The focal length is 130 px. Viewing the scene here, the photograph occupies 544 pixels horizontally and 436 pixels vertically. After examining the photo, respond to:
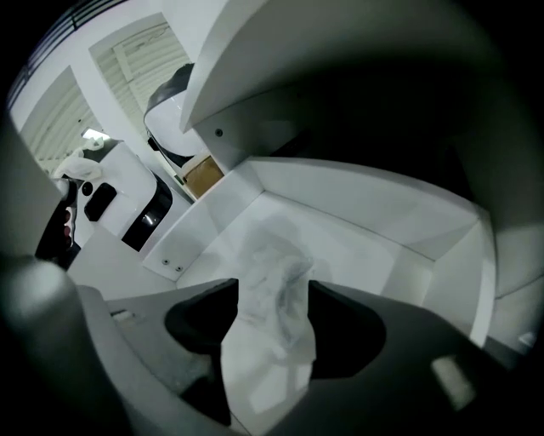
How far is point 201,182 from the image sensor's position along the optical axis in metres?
0.335

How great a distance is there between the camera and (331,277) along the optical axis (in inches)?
5.71

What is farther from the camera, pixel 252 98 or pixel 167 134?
pixel 167 134

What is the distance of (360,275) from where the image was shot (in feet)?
0.427

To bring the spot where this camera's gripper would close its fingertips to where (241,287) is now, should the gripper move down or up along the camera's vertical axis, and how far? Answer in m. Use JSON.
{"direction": "down", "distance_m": 0.057}

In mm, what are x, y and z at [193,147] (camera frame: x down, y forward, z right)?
(-315, 488, -364)

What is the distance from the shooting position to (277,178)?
0.223 m

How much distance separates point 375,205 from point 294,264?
4.96 inches

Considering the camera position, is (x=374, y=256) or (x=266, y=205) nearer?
(x=374, y=256)

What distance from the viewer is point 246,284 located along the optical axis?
0.182m

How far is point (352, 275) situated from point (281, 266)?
0.311ft

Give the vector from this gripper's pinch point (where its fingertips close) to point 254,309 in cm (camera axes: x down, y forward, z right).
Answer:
(7.8, 5.0, -1.9)

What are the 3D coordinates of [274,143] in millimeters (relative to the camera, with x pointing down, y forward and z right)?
(-193, 310, 5)

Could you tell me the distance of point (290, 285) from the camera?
0.159 meters

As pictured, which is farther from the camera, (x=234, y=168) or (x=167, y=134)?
(x=167, y=134)

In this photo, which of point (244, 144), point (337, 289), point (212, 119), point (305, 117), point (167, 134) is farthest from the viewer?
point (167, 134)

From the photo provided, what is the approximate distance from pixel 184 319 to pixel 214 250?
22.6 centimetres

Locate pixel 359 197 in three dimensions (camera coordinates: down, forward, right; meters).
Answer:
(-0.022, 0.128, 0.097)

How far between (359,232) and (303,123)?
36.2 centimetres

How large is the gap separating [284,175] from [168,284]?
0.315 metres

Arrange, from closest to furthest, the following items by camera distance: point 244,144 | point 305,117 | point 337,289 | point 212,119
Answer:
point 337,289 < point 212,119 < point 244,144 < point 305,117

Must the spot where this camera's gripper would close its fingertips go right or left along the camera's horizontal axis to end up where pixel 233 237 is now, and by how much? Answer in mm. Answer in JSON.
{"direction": "left", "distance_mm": 74}

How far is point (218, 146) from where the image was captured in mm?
227

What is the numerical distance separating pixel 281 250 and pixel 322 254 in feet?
0.203

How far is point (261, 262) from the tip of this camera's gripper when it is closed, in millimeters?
92

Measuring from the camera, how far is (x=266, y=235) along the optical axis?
0.739 feet

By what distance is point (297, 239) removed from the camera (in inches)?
7.73
